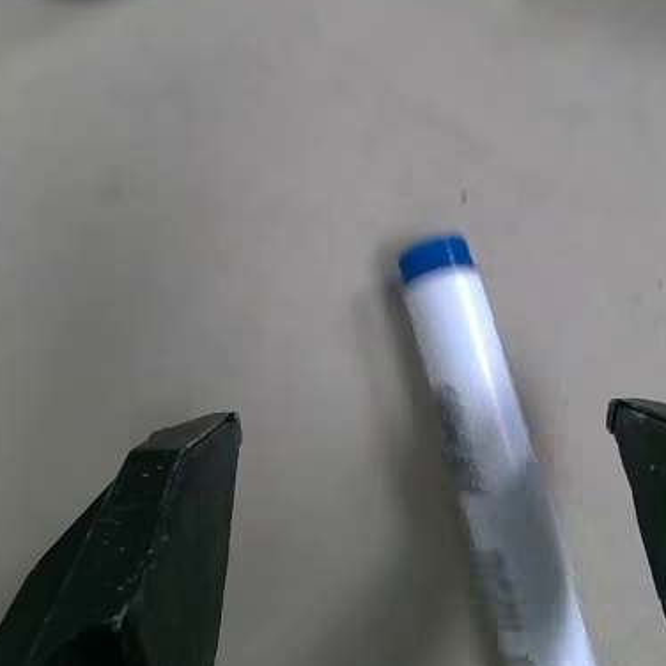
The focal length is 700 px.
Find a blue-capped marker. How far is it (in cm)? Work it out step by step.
Position in the image: (489, 475)
Edges: (459, 509), (543, 484)
Size in pixels = sqrt((543 - 459)^2 + (509 - 484)^2) = 88 px
Real size: about 1.4 cm
Depth = focal length * real size / size in pixels = 700 * 1.4 / 88 = 11.1 cm
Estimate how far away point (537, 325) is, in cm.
13.0
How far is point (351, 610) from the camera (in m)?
0.12
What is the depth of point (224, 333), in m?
0.13
